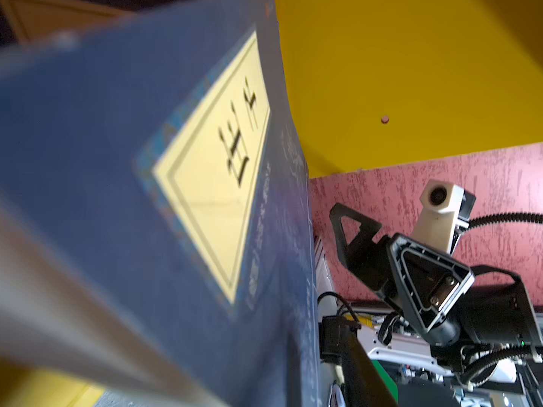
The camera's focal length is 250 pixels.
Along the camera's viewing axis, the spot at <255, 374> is 0.08 m out.
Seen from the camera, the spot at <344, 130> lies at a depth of 0.21 m.
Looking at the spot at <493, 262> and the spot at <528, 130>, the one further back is the spot at <493, 262>.
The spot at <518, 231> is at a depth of 0.59 m.
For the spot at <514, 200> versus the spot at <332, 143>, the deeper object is the spot at <514, 200>.
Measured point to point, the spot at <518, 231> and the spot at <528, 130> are 0.64 m apart.
